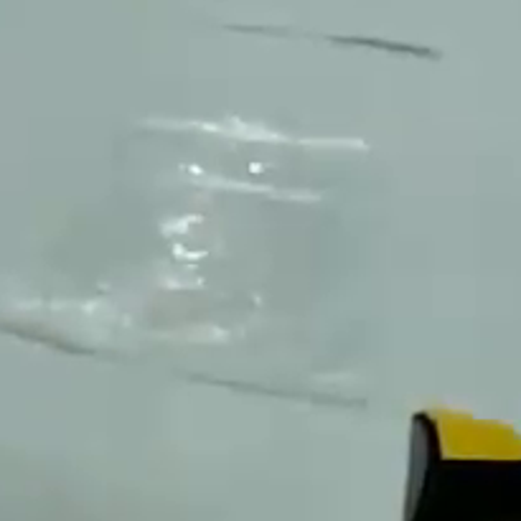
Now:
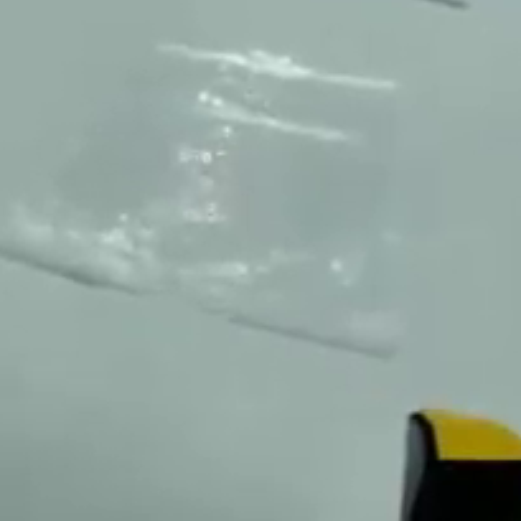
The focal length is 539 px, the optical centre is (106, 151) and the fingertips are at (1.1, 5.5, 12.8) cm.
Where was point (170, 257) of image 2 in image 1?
[153, 323]
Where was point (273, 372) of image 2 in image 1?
[255, 426]
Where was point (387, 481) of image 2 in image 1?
[383, 495]
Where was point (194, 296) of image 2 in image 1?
[177, 359]
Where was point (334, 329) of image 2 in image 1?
[314, 383]
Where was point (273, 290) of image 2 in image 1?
[254, 350]
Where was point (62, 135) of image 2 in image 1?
[46, 208]
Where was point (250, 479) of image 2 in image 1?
out of view
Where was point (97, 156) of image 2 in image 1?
[81, 227]
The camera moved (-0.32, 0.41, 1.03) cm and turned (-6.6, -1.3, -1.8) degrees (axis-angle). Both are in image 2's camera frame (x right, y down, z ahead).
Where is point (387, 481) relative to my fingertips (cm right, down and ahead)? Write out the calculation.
Same point in image 1: (383, 495)
Lens distortion: too large to triangulate
Depth ≈ 13.3 cm
Right of the camera ≈ 9.1 cm
Down from the camera ≈ 10.7 cm
Offset = (right, down, depth) − fingertips = (9.1, 10.7, 13.3) − (1.1, 5.5, 12.8) = (8.0, 5.2, 0.5) cm
Is that point where the fingertips would close? no
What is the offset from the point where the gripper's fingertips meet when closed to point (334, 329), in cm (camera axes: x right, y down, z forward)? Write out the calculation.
Same point in image 1: (314, 383)
Lens distortion: significant, but it mostly cancels in the depth
Without the rotation = (314, 383) rotated by (6.6, 1.3, 1.8) degrees = (313, 321)
Disparity in x = 313 − 334 = -21 px
Pixels from centre = 313 − 106 = 207 px
Depth = (focal length × move right − pixels from centre × move ahead) / disparity = (539 × (-0.32) − 207 × 1.03) / (-21) = (-172.48 − 213.21) / (-21) = -385.69 / (-21) = 18.4 cm
Right of the camera ≈ 8.6 cm
Down from the camera ≈ 6.7 cm
Offset = (right, down, depth) − fingertips = (8.6, 6.7, 18.4) − (1.1, 5.5, 12.8) = (7.5, 1.2, 5.6) cm
Is that point where the fingertips would close? no
